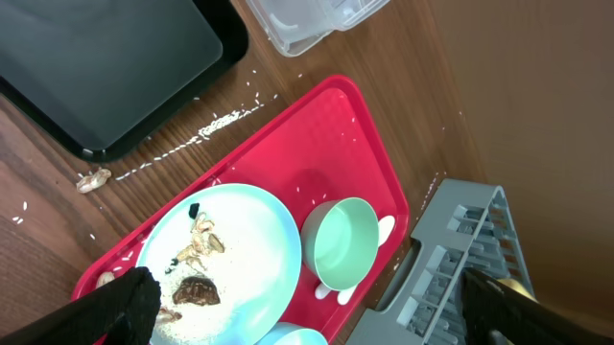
end effector lateral offset to the white spoon @ <387, 221>: 13cm right.
end effector lateral offset to the light blue plate @ <244, 209>: 7cm left.
end effector lateral offset to the yellow-green cup @ <340, 233>: 5cm right.
forward gap from the jaw tips along the tool axis to the white spoon @ <387, 221>: 34cm.
